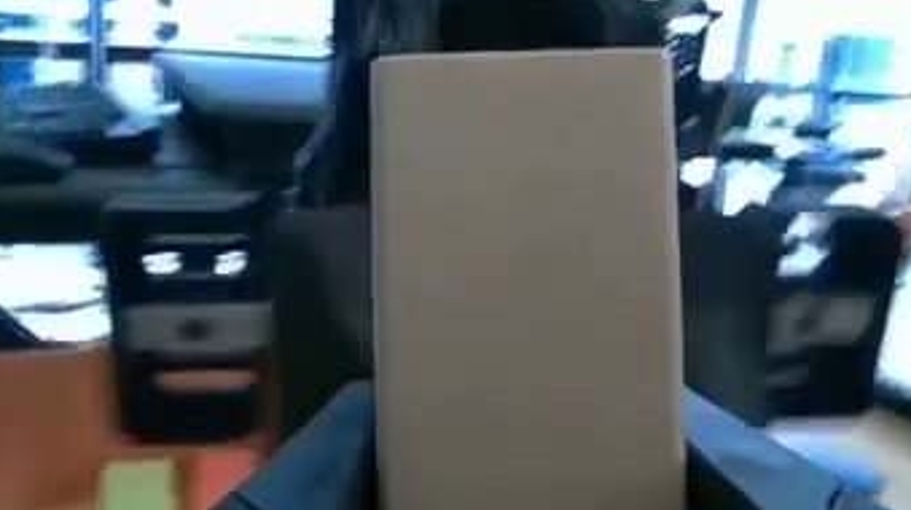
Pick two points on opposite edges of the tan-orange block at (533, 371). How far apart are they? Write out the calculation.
Real size ≈ 2.9 cm
Endpoints: (374, 375), (680, 368)
Size in the image = √((680 - 374)² + (375 - 368)²) = 306 px
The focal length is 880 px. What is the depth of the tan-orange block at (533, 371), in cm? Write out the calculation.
Depth = focal length × real size / size in the image = 880 × 2.9 / 306 = 8.3 cm
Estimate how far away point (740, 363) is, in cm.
19.0
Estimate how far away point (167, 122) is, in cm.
98.9
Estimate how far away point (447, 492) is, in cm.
8.3
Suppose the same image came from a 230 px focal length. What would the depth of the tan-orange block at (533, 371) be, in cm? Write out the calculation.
Depth = focal length × real size / size in the image = 230 × 2.9 / 306 = 2.2 cm
